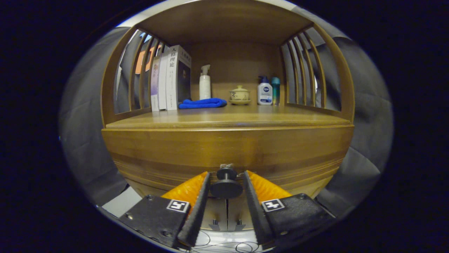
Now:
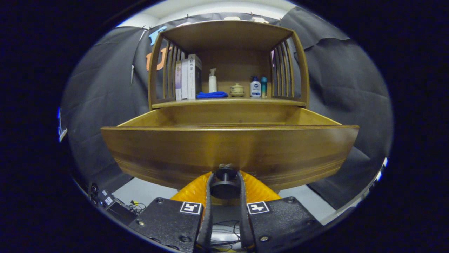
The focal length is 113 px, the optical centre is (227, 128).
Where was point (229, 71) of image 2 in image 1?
[228, 70]
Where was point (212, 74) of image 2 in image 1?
[204, 73]
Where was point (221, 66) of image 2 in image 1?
[218, 63]
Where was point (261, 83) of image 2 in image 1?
[272, 85]
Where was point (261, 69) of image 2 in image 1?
[271, 67]
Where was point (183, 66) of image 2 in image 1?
[161, 63]
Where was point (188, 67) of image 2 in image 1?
[168, 63]
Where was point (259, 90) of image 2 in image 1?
[270, 96]
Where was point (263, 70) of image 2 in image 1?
[274, 69]
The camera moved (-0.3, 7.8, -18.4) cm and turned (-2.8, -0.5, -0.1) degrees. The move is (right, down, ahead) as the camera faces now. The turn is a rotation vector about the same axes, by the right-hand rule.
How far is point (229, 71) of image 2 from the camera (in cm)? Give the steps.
In image 1: (228, 70)
Lens distortion: too large to triangulate
Depth ≈ 59.2 cm
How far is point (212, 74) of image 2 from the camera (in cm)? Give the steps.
In image 1: (204, 73)
Lens distortion: too large to triangulate
Depth ≈ 57.4 cm
